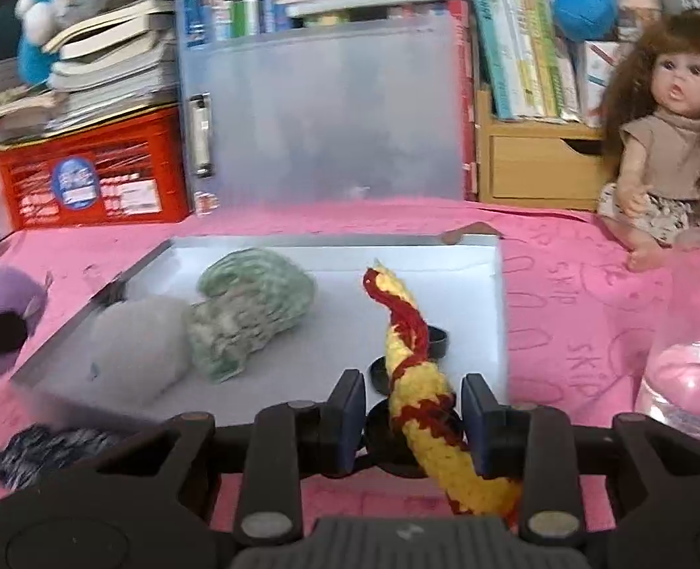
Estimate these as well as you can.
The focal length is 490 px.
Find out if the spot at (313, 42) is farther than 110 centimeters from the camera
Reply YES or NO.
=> NO
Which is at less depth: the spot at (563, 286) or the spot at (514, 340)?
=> spot at (514, 340)
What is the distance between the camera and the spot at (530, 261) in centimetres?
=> 39.8
